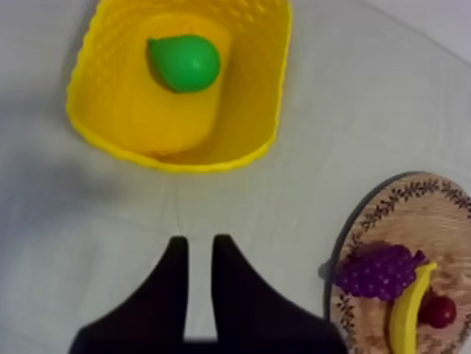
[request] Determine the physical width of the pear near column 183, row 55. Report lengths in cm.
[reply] Roughly 7.5 centimetres.
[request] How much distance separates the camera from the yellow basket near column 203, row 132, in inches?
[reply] Somewhere near 16.7 inches.
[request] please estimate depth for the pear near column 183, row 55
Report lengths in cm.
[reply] 37.1 centimetres from the camera.
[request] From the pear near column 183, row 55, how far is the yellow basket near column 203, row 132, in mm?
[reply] Best guess: 95 millimetres.
